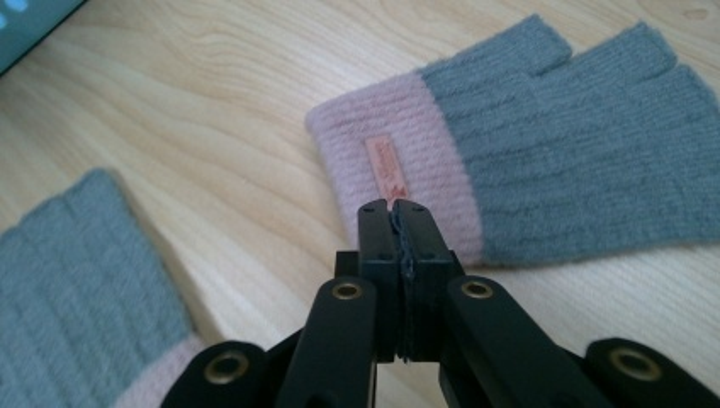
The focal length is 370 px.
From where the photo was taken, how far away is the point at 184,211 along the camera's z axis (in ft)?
0.560

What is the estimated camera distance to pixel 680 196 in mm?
138

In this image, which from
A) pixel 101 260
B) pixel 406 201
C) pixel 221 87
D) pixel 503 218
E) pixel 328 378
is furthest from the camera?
pixel 221 87

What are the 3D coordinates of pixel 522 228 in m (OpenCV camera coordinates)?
(0.060, 0.009, 0.136)

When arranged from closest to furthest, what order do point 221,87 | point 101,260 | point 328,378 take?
point 328,378, point 101,260, point 221,87

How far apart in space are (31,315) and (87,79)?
0.424 ft

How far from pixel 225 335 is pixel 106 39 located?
0.619 feet

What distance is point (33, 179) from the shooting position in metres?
0.190

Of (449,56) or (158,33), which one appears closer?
(449,56)

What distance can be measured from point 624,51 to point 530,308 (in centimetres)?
12.0

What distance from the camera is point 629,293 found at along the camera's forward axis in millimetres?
134

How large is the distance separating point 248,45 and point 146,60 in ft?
0.196

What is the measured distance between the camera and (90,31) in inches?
8.64

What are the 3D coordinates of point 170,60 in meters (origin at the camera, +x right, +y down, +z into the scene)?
(-0.104, -0.079, 0.202)

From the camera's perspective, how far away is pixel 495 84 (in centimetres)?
16.2

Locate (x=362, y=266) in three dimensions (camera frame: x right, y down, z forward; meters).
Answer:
(0.001, 0.013, 0.075)

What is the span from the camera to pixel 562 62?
0.164m

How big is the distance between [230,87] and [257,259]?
9.3 centimetres

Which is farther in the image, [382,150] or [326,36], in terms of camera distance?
[326,36]

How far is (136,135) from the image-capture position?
18.9cm

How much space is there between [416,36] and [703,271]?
15.3cm

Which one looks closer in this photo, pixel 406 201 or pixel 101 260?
pixel 406 201

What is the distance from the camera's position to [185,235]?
6.57 inches
